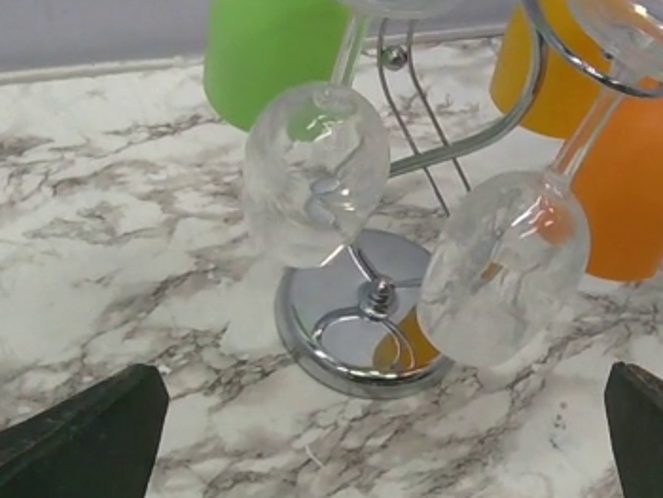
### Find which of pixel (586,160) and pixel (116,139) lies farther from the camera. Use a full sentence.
Comparing how far pixel (586,160) and pixel (116,139) are from the camera, the farther is pixel (116,139).

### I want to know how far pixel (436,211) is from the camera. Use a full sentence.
Looking through the camera, pixel (436,211) is about 66.5 centimeters away.

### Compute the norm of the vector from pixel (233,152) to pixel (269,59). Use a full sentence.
Pixel (233,152) and pixel (269,59) are 27.6 centimeters apart.

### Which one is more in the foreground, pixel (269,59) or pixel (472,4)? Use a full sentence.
When pixel (269,59) and pixel (472,4) are compared by distance to the camera, the closer is pixel (269,59).

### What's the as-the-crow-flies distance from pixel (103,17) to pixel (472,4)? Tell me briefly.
Straight-line distance, pixel (103,17) to pixel (472,4): 39.8 centimeters.

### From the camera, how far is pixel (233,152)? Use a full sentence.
The distance between the lens and pixel (233,152) is 66.8 centimeters.

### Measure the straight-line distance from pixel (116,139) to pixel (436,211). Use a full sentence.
Between pixel (116,139) and pixel (436,211), the distance is 28.0 centimeters.

